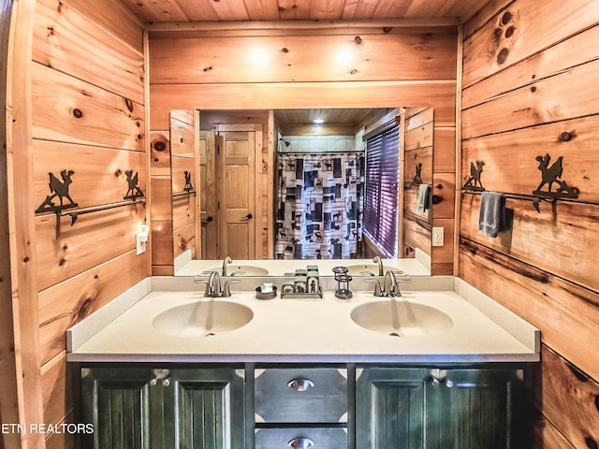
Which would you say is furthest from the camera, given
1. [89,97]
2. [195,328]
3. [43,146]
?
[195,328]

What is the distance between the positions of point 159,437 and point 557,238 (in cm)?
149

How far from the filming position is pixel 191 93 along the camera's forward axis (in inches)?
73.2

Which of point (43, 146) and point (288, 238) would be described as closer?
point (43, 146)

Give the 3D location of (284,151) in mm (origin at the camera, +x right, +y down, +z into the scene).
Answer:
(-79, -376, 1890)

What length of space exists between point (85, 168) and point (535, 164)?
159 cm

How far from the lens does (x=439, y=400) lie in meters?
1.29

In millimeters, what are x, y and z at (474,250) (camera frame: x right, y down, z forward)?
(816, 120, 1724)

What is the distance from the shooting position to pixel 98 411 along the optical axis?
1309 millimetres

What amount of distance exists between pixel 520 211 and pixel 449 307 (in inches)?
21.6

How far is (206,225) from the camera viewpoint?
194 centimetres

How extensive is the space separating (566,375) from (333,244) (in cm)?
110

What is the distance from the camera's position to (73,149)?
1.29 metres

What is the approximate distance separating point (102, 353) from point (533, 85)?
68.9 inches

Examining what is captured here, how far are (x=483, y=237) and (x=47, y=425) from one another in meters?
1.78

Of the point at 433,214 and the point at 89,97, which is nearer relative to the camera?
the point at 89,97

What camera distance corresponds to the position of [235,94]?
1.85 meters

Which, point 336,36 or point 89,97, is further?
point 336,36

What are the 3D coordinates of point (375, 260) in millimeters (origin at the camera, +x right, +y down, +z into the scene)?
(398, 188, 1926)

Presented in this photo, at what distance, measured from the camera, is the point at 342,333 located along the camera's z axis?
1398 mm

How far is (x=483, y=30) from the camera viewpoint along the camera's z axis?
161 centimetres

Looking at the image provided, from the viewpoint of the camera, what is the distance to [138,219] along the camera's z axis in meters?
1.78

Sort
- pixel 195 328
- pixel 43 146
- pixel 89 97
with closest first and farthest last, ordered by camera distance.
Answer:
pixel 43 146 → pixel 89 97 → pixel 195 328
